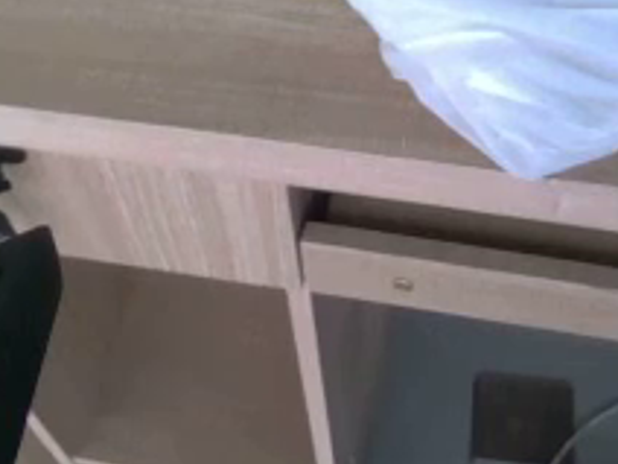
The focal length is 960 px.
The surface at <322, 121> or the surface at <409, 252>, which one's closer?

surface at <322, 121>

Give me the depth of the surface at <150, 86>. Report lengths in millimeters. Number only.

402

Can you estimate how far the surface at <275, 159> is from the surface at <167, 68> in millimeters? Number only.

63

Is the gap between the camera and the surface at <319, 4> smaller than 300 millimeters? Reply YES or NO.

NO

